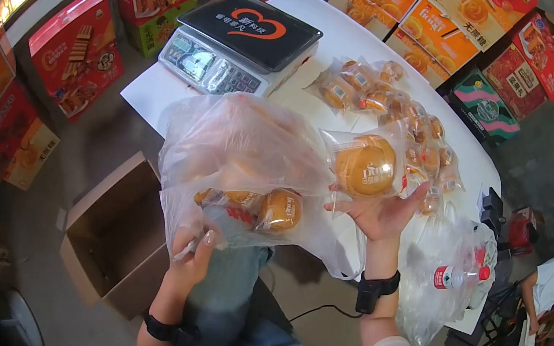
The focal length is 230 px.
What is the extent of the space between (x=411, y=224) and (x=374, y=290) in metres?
0.299

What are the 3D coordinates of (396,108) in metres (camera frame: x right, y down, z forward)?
(0.355, -0.194, 0.588)

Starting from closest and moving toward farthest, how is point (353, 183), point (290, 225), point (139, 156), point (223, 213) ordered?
point (353, 183) → point (223, 213) → point (290, 225) → point (139, 156)

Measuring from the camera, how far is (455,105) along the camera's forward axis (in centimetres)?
94.6

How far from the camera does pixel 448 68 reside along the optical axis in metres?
0.827

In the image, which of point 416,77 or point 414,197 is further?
point 416,77

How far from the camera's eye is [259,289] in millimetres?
409

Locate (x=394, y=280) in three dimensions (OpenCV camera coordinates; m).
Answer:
(0.194, 0.190, 0.319)

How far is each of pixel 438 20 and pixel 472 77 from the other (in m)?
0.369

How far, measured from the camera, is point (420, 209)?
52.4cm

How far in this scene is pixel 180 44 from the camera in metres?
0.483

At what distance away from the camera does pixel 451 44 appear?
71.9cm

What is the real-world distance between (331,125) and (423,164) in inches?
11.63

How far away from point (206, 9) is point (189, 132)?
1.354 ft

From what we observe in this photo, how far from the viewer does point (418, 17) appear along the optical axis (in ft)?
2.414

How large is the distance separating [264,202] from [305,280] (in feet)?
1.838

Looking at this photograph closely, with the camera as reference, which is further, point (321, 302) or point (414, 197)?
point (321, 302)

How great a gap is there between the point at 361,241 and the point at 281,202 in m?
0.161

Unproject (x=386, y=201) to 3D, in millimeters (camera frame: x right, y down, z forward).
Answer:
(154, 42, 291)

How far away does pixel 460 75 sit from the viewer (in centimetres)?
84.8

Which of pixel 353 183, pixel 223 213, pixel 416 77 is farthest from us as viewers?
pixel 416 77

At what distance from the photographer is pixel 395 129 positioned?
56.0 centimetres
